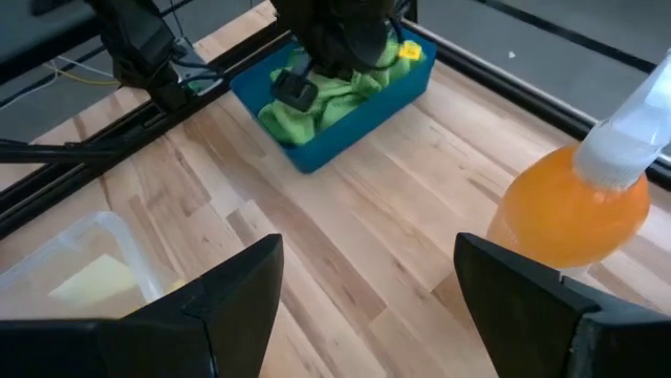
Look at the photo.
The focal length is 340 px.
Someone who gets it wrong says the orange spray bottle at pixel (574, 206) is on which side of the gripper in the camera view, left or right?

left

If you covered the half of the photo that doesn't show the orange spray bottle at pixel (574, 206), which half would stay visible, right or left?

right

